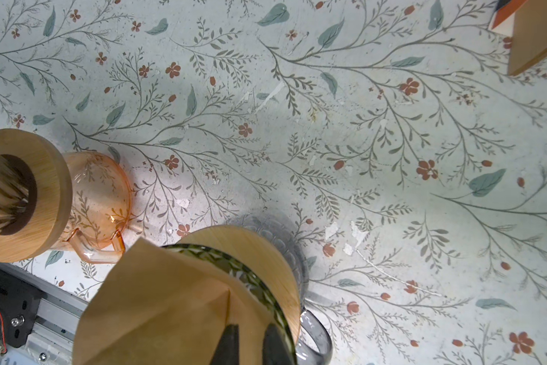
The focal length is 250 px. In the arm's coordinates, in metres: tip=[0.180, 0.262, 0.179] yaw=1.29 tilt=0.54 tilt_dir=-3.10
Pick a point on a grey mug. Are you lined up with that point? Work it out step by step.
Grey mug: at (278, 226)
Spot straight below the gripper: (280, 252)
Offset right in the image ≈ -0.002 m
Offset up in the image ≈ 0.024 m
Image right, in the arm's axes = (cos(yaw), sin(yaw)) = (cos(1.29), sin(1.29)) = (0.277, 0.961)
Image up, in the arm's axes = (-sin(yaw), cos(yaw)) = (-0.961, 0.277)
Move = offset right · image right + offset up · image up = -0.002 · (0.277, 0.961) + 0.024 · (-0.961, 0.277) = (-0.024, 0.005) m
Target = tip + move = (0.180, 0.262) + (-0.024, 0.005) = (0.156, 0.267) m
Distance to move = √((-0.024)² + 0.005²) = 0.025 m
Lined up (within 0.02 m)? 0.025 ≥ 0.02, so no
